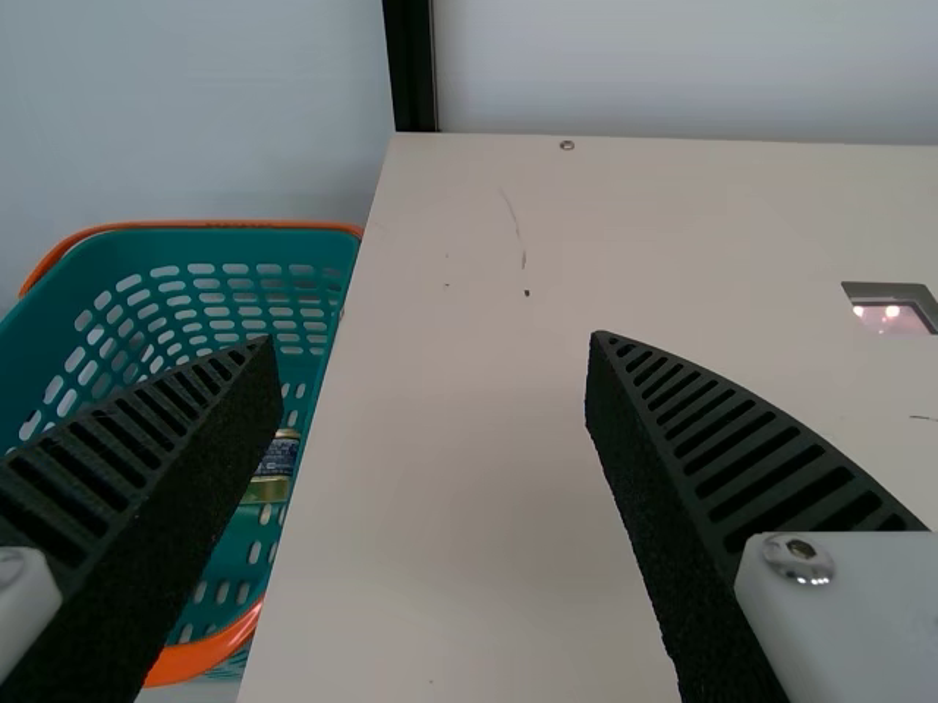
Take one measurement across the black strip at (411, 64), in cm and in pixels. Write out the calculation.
Physical size ~ 4.0 cm
Endpoints: (389, 66), (433, 64)
Size in pixels = sqrt((433 - 389)**2 + (66 - 64)**2) = 44 px
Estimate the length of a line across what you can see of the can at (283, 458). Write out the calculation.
Physical size ~ 7.1 cm
Endpoints: (263, 501), (296, 431)
Size in pixels = sqrt((296 - 263)**2 + (501 - 431)**2) = 77 px
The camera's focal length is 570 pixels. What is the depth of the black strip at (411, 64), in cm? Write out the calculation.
Distance from the camera = focal length * physical size / size in pixels = 570 * 4.0 / 44 = 51.8 cm
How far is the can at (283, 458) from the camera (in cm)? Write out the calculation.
Distance from the camera = focal length * physical size / size in pixels = 570 * 7.1 / 77 = 52.6 cm
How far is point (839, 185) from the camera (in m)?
0.498
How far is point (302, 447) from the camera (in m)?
0.332
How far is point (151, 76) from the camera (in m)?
0.581
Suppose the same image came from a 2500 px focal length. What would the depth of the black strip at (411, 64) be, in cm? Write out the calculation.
Distance from the camera = focal length * physical size / size in pixels = 2500 * 4.0 / 44 = 227.3 cm
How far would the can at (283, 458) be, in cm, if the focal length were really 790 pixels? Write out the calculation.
Distance from the camera = focal length * physical size / size in pixels = 790 * 7.1 / 77 = 72.8 cm
